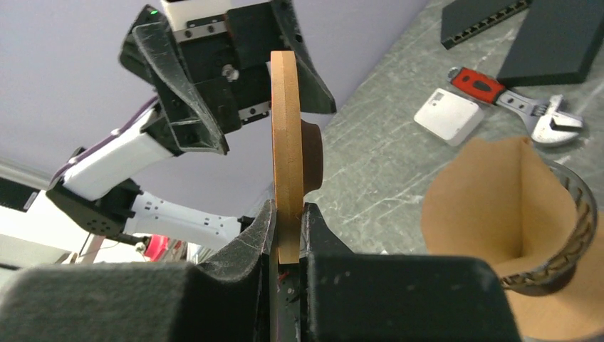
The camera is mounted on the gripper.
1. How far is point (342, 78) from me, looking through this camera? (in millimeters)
~801 mm
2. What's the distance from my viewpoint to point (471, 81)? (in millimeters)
~500 mm
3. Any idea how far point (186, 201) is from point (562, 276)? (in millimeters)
~864 mm
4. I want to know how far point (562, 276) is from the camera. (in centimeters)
~23.2 cm
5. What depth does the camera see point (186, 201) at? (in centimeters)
~90.2 cm
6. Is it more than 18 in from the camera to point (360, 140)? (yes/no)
yes
